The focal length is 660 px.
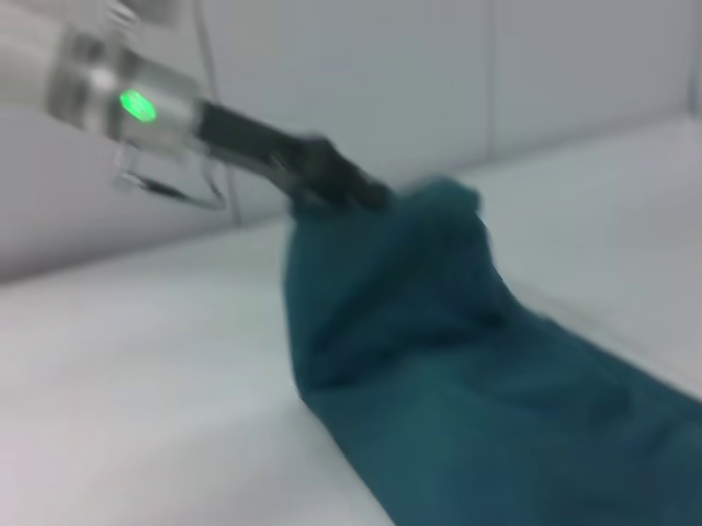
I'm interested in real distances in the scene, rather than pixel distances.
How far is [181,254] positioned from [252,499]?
0.43 metres

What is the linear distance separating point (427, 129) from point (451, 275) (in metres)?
0.40

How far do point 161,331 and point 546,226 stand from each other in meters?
0.45

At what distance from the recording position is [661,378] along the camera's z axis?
49.2 cm

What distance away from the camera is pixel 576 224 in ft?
2.56

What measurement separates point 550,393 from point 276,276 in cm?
32.9

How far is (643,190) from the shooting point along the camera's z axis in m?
0.87

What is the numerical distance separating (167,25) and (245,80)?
0.10m

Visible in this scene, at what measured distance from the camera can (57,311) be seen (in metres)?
0.66

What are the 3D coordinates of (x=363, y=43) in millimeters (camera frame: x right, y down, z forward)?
(8, -267, 802)

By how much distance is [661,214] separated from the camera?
0.79 metres

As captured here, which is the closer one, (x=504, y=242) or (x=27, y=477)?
(x=27, y=477)

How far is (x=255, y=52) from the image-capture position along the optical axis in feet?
2.45

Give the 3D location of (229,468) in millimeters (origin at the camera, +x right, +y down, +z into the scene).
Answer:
(-82, 131, 432)

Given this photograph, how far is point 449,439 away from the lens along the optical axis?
43.5 centimetres

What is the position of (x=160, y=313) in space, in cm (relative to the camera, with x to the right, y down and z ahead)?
(-18.9, 4.7, 64.1)

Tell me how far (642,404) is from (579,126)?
0.64 meters

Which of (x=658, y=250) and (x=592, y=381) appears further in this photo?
(x=658, y=250)

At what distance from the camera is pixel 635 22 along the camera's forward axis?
3.202 feet

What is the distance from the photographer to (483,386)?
1.599 ft

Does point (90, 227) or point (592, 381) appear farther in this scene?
point (90, 227)
